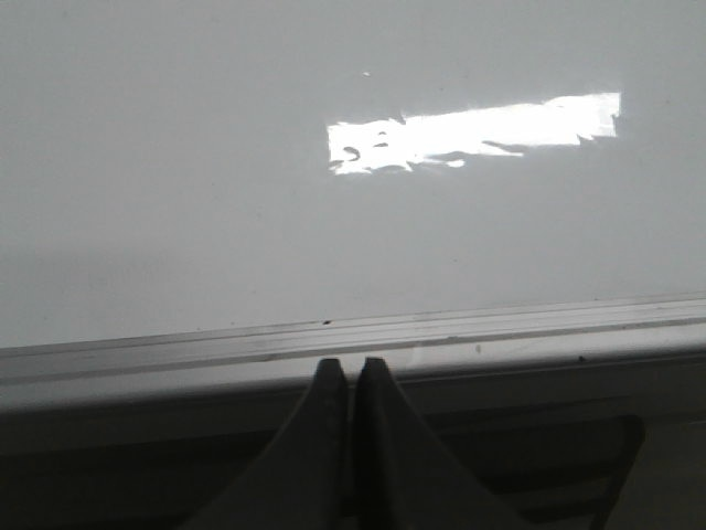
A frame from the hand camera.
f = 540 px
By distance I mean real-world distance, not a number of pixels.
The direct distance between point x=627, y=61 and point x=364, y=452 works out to 190 millimetres.
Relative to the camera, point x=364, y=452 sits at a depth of 94 millimetres.
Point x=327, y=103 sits 195 millimetres from the camera.
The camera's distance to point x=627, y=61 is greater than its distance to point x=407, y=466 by 138 millimetres.
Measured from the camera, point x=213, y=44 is 196 millimetres away.
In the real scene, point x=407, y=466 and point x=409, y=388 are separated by 93 millimetres, point to point.
